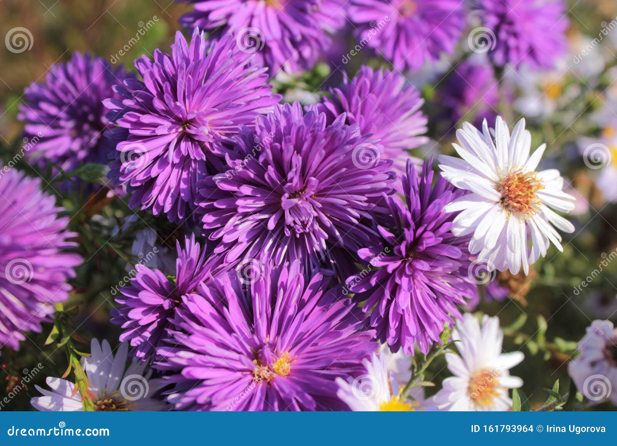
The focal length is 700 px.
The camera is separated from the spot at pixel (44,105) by eighteen centimetres.
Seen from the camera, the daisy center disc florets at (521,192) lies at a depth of fifteen centimetres.
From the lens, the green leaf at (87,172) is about sixteen centimetres away.
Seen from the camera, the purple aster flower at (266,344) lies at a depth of fourteen centimetres.
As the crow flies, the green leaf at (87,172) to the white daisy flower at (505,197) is ten centimetres.
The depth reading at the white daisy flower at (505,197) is fifteen centimetres.
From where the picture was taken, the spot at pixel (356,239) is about fifteen centimetres away.
